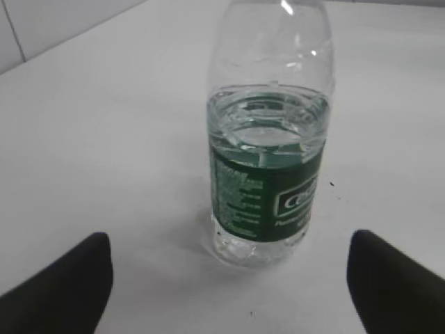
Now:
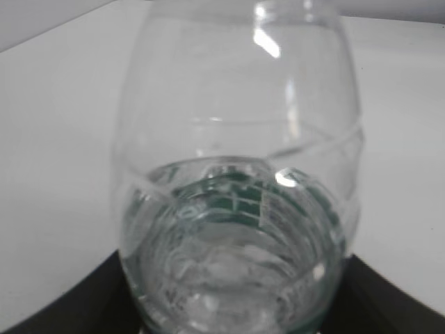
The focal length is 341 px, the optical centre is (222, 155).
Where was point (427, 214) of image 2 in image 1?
[412, 150]
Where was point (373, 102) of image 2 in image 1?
[381, 72]
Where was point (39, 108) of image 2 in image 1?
[111, 78]
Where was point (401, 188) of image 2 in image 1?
[394, 133]
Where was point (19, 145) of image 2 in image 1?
[100, 103]
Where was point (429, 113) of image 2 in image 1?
[428, 80]
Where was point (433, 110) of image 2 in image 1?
[433, 78]
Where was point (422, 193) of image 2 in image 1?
[411, 136]
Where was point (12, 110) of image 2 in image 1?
[90, 80]
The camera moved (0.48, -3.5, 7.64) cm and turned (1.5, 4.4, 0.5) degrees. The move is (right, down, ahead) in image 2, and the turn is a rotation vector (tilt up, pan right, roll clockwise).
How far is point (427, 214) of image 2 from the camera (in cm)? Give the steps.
In image 1: (412, 150)
Lens distortion: small
Without the rotation = (412, 150) rotated by (-1.5, -4.4, -0.5) degrees = (379, 157)
Shift in y = 157 − 214 = -57 px
Pixels from centre = 157 − 155 = 2 px
Depth = (focal length × move down − pixels from centre × move ahead) ÷ shift = (341 × (-3.5) − 2 × 7.64) ÷ (-57) = (-1193.5 − 15.28) ÷ (-57) = -1208.78 ÷ (-57) = 21.2 cm
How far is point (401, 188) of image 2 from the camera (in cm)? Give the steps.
In image 1: (394, 133)
Lens distortion: small
Without the rotation = (394, 133) rotated by (-1.5, -4.4, -0.5) degrees = (362, 141)
Shift in y = 141 − 188 = -47 px
Pixels from centre = 141 − 155 = -14 px
Depth = (focal length × move down − pixels from centre × move ahead) ÷ shift = (341 × (-3.5) − (-14) × 7.64) ÷ (-47) = (-1193.5 − (-106.96)) ÷ (-47) = -1086.54 ÷ (-47) = 23.1 cm
